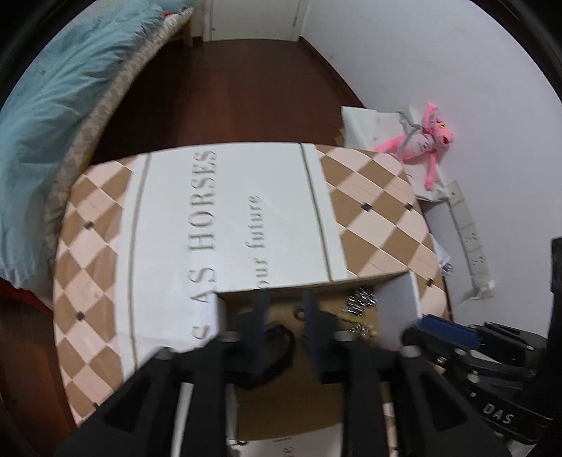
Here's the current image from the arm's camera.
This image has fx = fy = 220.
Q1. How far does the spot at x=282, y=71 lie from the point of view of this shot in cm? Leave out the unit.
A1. 115.9

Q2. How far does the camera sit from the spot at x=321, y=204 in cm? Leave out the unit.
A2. 26.8

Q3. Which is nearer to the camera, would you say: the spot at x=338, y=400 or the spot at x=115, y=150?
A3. spot at x=338, y=400

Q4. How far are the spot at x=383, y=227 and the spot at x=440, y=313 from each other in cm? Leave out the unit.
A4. 15.9

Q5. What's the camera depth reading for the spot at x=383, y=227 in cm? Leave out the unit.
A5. 27.3

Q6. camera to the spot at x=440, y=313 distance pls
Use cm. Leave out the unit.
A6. 24.1

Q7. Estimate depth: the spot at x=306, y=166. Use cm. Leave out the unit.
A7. 28.6

